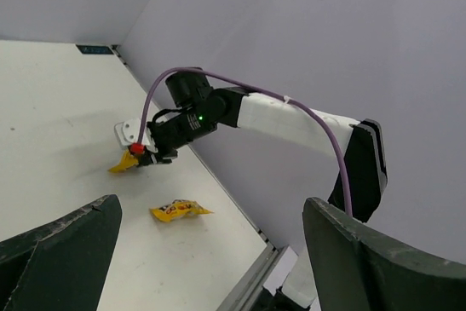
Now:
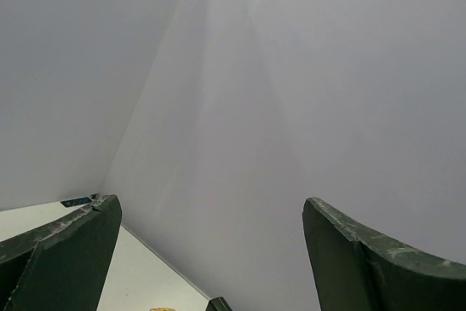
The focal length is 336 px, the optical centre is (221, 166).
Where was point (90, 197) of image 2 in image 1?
[110, 47]
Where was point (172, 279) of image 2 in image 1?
[195, 166]
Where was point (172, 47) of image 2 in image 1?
out of view
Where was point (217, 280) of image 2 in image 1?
[242, 178]
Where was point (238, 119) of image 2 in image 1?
out of view
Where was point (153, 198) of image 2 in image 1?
hidden
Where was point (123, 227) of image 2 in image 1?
[146, 94]
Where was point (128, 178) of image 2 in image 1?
[161, 35]
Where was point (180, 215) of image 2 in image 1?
hidden
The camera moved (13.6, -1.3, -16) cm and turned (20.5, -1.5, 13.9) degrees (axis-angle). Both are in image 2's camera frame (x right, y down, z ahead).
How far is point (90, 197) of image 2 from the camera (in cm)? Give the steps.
Match in image 1: (110, 47)
Lens distortion: small
With the camera's turn undone = (110, 47) rotated by (-20.5, 1.5, -13.9) degrees = (115, 198)
Shift in x = 115 - 90 = 25 px
Pixels from centre = 115 - 221 = -106 px
Depth = (focal length * move right - pixels from centre * move ahead) / shift = (336 * 13.6 - (-106) * (-16)) / 25 = (4569.6 - 1696) / 25 = 2873.6 / 25 = 114.9 cm
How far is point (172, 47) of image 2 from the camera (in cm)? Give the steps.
Match in image 1: out of view, so can't triangulate
Estimated depth ~ 100.1 cm
